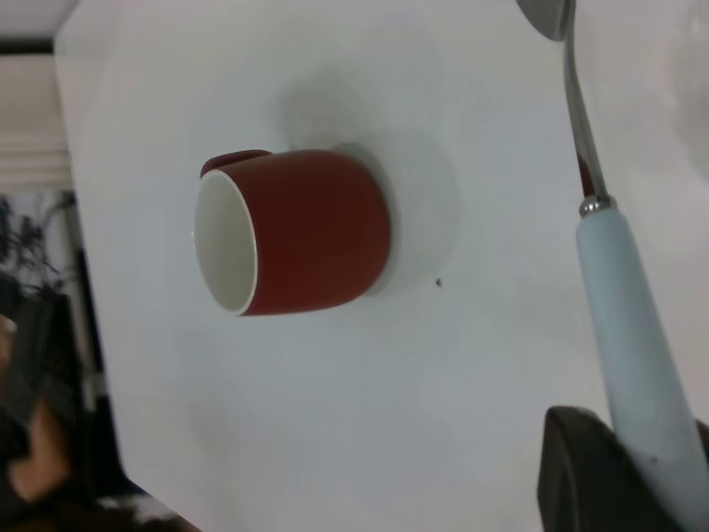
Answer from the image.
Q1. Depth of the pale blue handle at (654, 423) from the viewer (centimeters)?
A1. 11 cm.

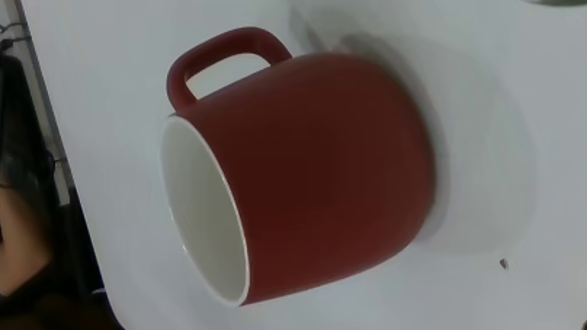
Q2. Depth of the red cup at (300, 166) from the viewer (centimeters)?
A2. 32 cm.

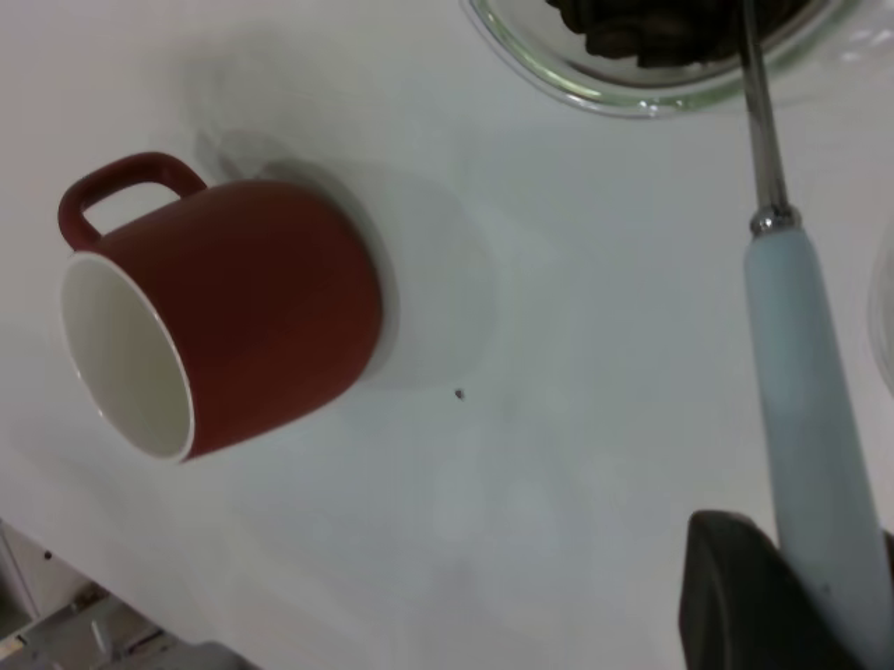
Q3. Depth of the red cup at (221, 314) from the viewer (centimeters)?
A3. 27 cm.

